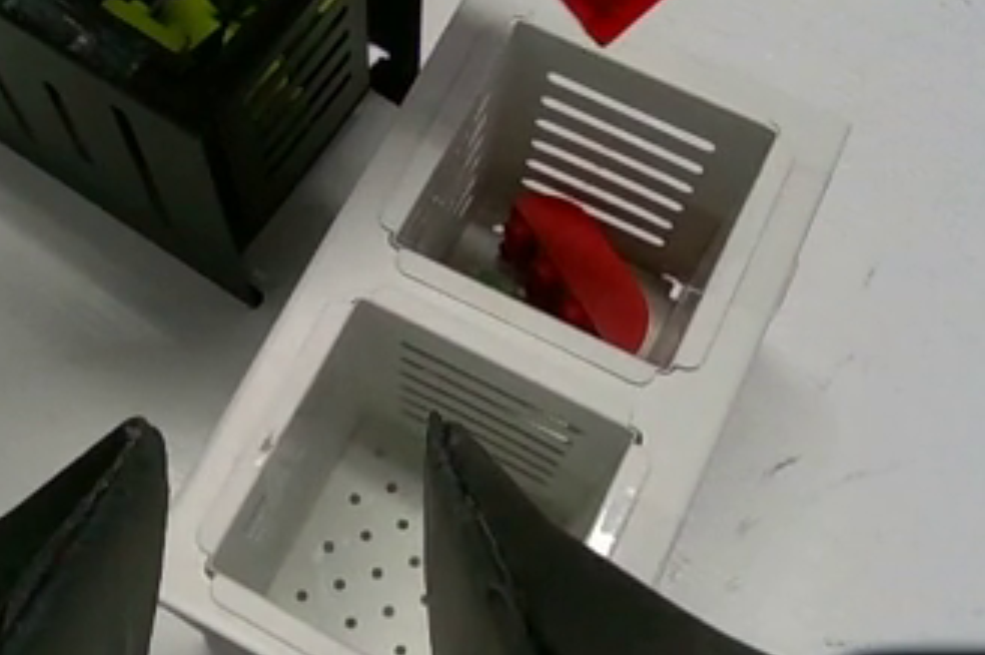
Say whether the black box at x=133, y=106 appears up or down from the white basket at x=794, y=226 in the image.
up
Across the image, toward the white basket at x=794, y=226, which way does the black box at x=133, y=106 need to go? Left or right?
right
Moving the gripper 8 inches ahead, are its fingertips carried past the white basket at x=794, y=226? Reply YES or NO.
YES
